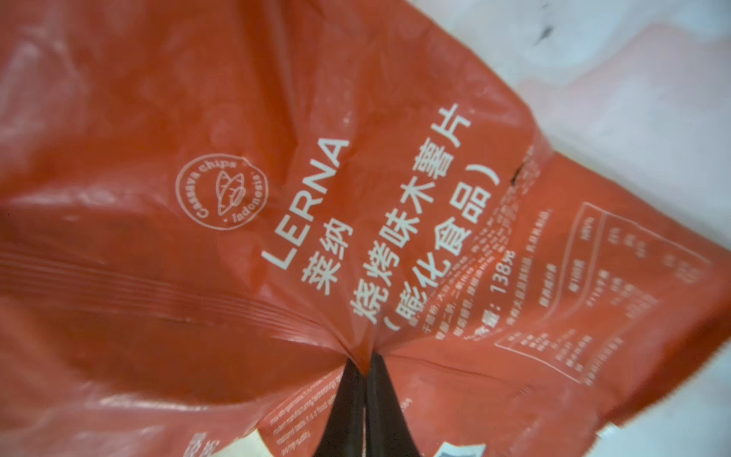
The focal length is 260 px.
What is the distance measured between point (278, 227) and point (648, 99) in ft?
0.528

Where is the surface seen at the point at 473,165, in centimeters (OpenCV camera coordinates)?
(4.5, -2.2, 10.2)

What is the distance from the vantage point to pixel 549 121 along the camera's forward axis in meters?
0.108

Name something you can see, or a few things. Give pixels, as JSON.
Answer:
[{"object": "chip bag", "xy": [276, 158]}]

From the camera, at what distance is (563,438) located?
14.1 cm

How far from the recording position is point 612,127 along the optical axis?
0.107 meters

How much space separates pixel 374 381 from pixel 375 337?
0.026m

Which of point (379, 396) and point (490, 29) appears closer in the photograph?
point (379, 396)

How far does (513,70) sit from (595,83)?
0.034 m

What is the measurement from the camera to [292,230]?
0.356 feet

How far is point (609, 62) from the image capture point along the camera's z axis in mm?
103

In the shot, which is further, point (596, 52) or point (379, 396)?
point (596, 52)

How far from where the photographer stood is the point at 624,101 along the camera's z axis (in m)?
0.105

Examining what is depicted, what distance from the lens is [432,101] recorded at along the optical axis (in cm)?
10.3

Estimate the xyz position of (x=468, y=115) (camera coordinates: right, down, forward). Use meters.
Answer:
(0.043, -0.041, 0.103)

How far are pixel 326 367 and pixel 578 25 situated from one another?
0.162m

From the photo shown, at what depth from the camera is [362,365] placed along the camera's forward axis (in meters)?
0.088
